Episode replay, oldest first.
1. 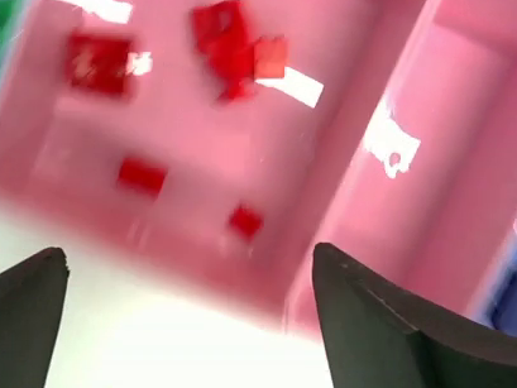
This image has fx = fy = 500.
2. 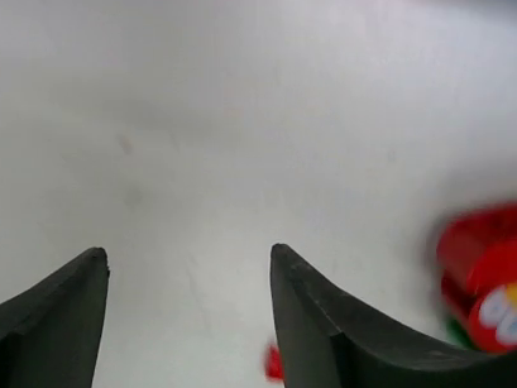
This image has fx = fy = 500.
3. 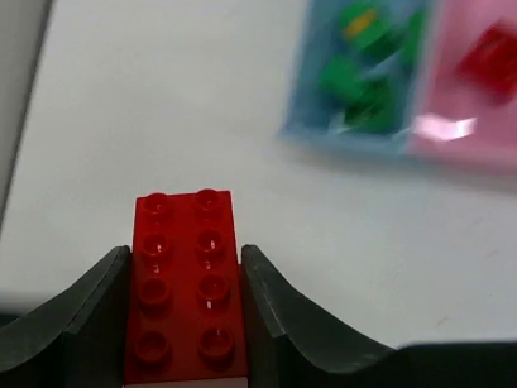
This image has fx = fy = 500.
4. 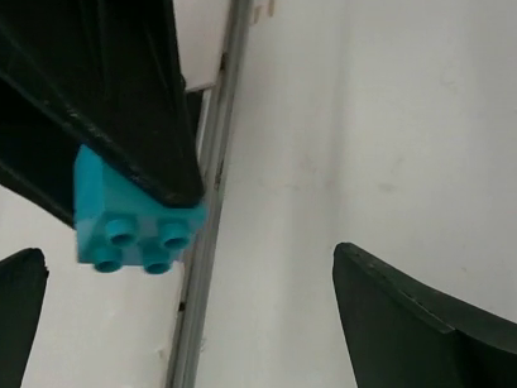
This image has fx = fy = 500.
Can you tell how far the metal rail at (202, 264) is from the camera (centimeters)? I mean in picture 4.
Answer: 47.4
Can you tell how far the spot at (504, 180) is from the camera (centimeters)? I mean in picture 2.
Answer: 27.0
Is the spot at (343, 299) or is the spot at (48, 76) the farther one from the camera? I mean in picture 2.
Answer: spot at (48, 76)
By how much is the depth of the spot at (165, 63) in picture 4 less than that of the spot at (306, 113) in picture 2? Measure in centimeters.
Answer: 10.1
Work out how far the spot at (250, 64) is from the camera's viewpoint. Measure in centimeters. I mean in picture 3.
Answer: 39.5
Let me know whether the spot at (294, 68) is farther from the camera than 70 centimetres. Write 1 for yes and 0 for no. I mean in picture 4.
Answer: 0
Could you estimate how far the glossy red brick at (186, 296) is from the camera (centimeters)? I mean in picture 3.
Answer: 13.0
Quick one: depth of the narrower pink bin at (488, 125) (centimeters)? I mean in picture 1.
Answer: 27.2
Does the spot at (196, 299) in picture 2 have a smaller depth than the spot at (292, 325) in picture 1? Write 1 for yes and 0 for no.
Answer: 0
